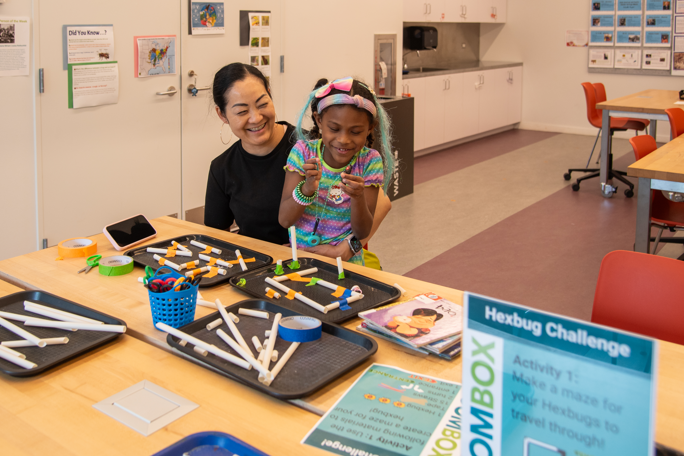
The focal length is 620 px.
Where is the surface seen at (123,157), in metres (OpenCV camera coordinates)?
(-1.36, -0.44, 3.89)

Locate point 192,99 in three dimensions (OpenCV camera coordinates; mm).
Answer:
(-1011, -870, 4226)

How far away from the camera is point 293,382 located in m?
1.16

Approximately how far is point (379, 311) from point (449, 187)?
4.59m

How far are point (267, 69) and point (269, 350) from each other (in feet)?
12.3

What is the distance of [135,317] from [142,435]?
19.4 inches

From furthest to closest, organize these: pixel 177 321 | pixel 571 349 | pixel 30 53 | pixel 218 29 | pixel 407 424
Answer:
pixel 218 29
pixel 30 53
pixel 177 321
pixel 407 424
pixel 571 349

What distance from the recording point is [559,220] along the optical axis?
485 cm

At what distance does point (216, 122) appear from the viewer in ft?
14.6

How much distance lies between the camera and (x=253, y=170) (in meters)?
2.25

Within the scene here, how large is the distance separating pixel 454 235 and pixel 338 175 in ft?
8.71

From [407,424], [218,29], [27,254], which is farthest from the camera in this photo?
[218,29]

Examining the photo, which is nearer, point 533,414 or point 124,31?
point 533,414

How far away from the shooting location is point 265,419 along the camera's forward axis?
1065mm

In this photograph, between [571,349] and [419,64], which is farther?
[419,64]

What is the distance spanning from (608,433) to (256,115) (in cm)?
167

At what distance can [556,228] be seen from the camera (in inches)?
184

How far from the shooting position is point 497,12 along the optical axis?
8.43m

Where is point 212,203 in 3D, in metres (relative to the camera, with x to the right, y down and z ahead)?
(-0.48, -0.09, 2.32)

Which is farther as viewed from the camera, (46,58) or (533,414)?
(46,58)

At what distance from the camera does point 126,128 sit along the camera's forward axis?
387 cm

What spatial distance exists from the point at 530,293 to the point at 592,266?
650 mm

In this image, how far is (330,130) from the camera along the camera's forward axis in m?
1.90
